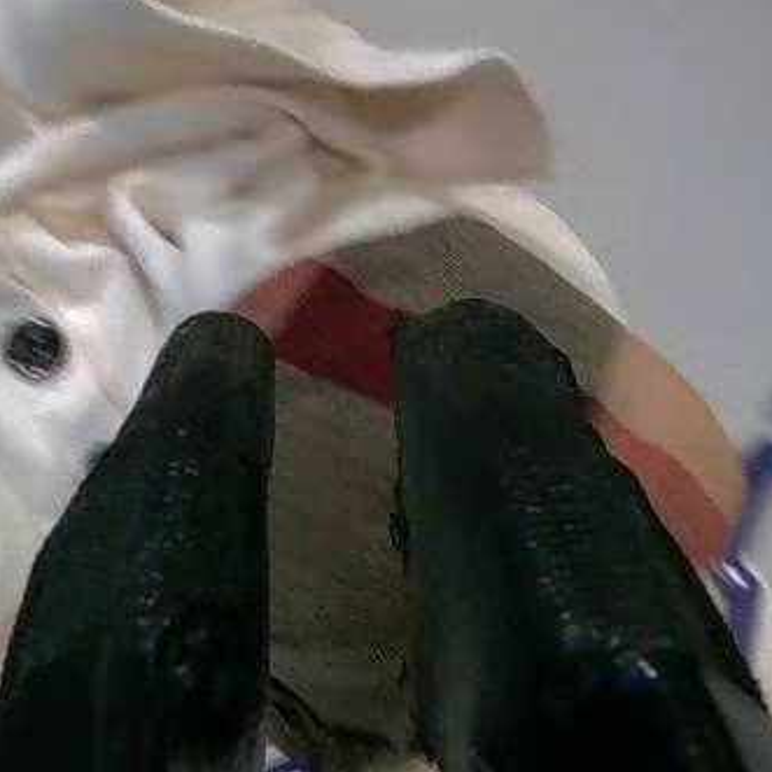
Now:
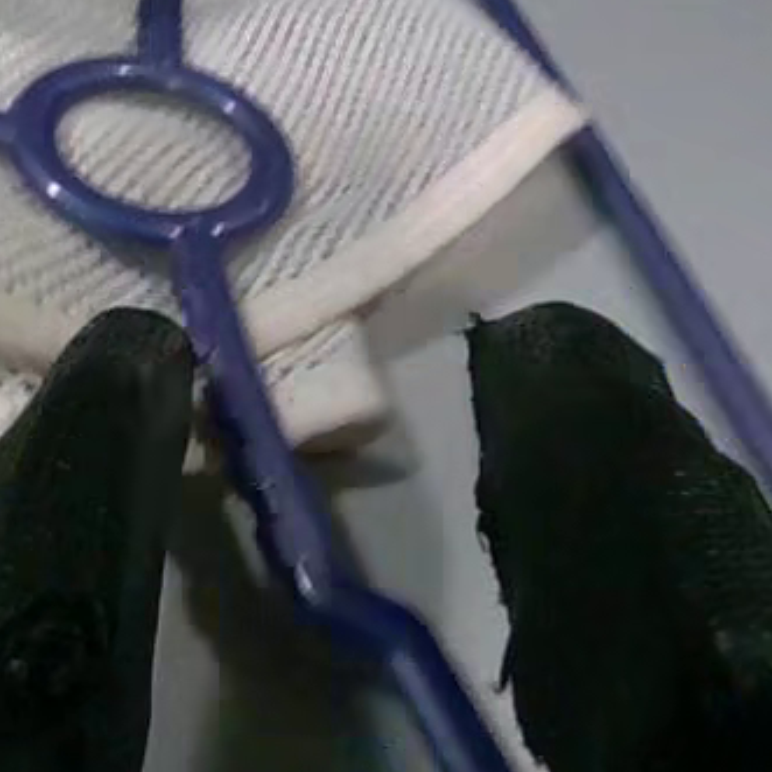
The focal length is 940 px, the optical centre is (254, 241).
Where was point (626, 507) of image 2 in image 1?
on the gripper
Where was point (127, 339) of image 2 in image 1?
on the gripper
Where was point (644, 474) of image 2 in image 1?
on the gripper
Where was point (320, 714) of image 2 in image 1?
out of view
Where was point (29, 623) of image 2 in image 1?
on the gripper
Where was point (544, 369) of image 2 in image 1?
on the gripper
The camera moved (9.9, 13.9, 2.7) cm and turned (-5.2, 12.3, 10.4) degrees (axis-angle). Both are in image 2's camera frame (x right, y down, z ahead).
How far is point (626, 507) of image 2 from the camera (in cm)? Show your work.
Same point in image 1: it moves with the camera, so can't triangulate
Depth by eye: about 6.8 cm
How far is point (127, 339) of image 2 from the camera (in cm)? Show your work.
Same point in image 1: it moves with the camera, so can't triangulate
Depth by eye: about 9.3 cm
